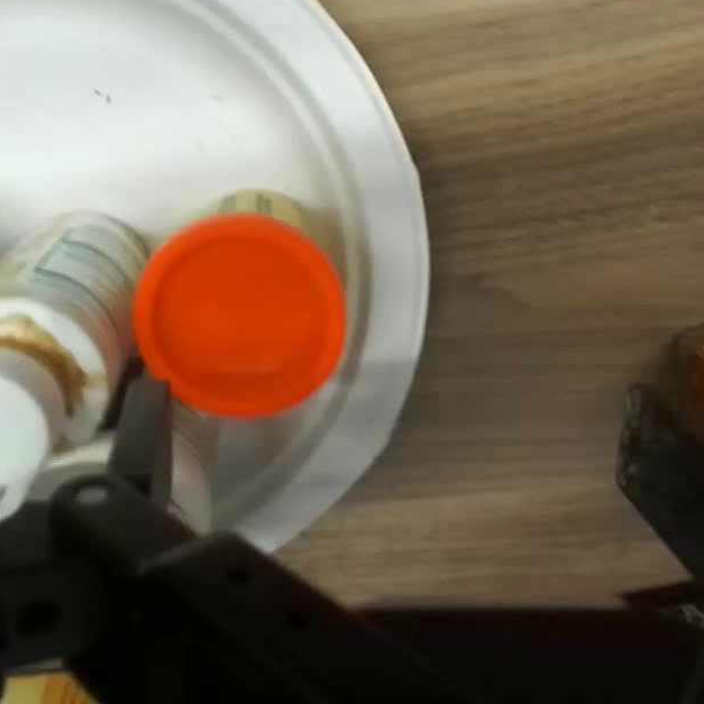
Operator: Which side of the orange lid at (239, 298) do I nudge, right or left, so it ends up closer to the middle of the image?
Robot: left
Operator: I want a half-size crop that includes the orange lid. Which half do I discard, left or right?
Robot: right
